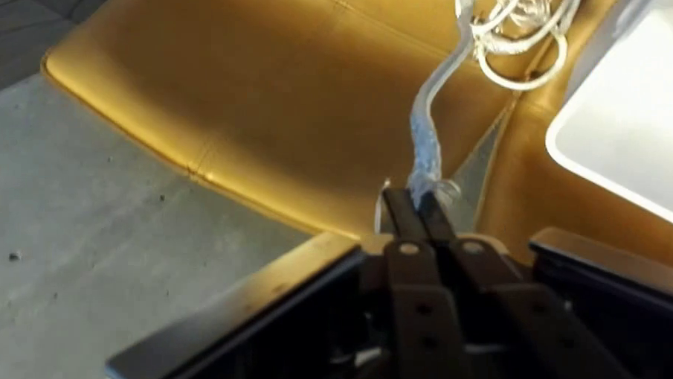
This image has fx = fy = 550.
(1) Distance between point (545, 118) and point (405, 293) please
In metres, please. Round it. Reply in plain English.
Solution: The 3D distance between point (545, 118) and point (405, 293) comes to 0.50 m.
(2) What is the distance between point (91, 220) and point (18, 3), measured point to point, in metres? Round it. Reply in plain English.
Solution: Point (91, 220) and point (18, 3) sit about 1.64 m from each other.
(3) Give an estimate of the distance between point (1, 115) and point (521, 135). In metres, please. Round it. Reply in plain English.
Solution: The direct distance between point (1, 115) and point (521, 135) works out to 0.55 m.
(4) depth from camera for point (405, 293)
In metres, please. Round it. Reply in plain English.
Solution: In camera coordinates, point (405, 293) has a depth of 0.10 m.
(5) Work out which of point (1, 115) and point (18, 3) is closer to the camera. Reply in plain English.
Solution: In the depth comparison of point (1, 115) and point (18, 3), the closer one is point (1, 115).
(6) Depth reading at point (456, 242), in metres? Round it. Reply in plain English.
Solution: Seen from the camera, point (456, 242) lies at a depth of 0.14 m.
